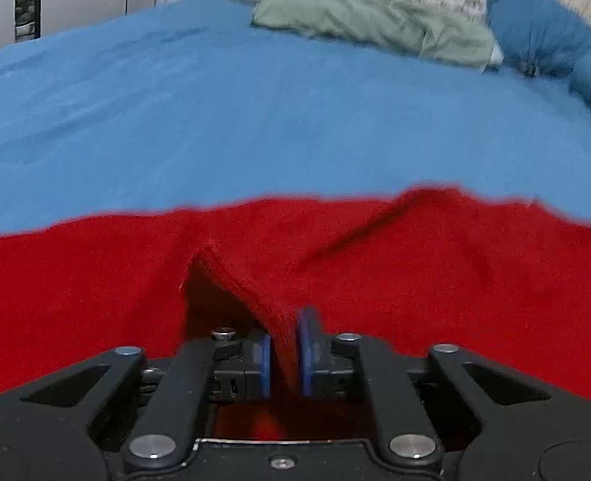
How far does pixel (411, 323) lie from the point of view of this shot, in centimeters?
20.0

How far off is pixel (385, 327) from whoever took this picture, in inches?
7.7

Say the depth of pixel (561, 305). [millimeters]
225

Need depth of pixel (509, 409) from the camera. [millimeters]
68

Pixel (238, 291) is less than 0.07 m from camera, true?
no

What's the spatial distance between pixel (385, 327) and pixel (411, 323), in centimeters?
1.4

